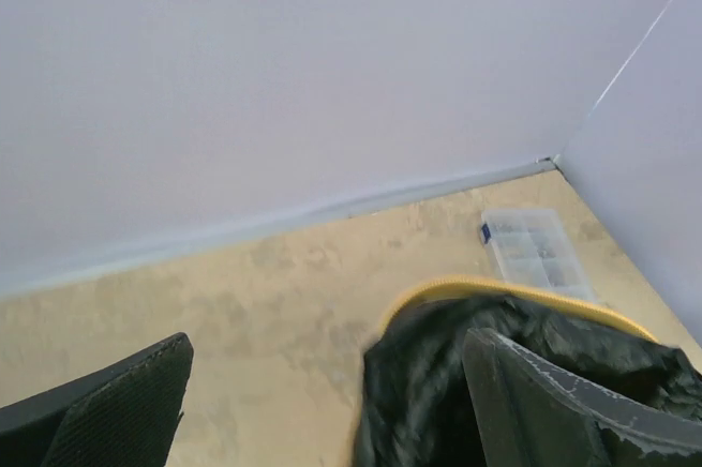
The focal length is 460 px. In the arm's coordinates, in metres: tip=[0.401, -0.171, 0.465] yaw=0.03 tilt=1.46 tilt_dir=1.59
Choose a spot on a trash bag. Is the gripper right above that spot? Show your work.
Trash bag: pixel (417, 466)
Where the gripper would land: below the picture
Error right in the picture ≈ 0.057 m
Error up in the picture ≈ -0.015 m (measured parallel to the ground, though from here the point appears above the landing spot)
Picture right, in the arm's axes = (cos(yaw), sin(yaw)) = (cos(0.03), sin(0.03)) = (1.000, 0.030)
Picture up, in the arm's axes = (-sin(yaw), cos(yaw)) = (-0.030, 1.000)
Move = error right * picture right + error up * picture up = 0.057 * (1.000, 0.030) + (-0.015) * (-0.030, 1.000) = (0.057, -0.013) m
New position = tip + move = (0.401, -0.171) + (0.057, -0.013) = (0.458, -0.184) m
Length of the move = sqrt(0.057^2 + (-0.013)^2) = 0.058 m
Lined up (within 0.02 m)? 0.058 >= 0.02, so no
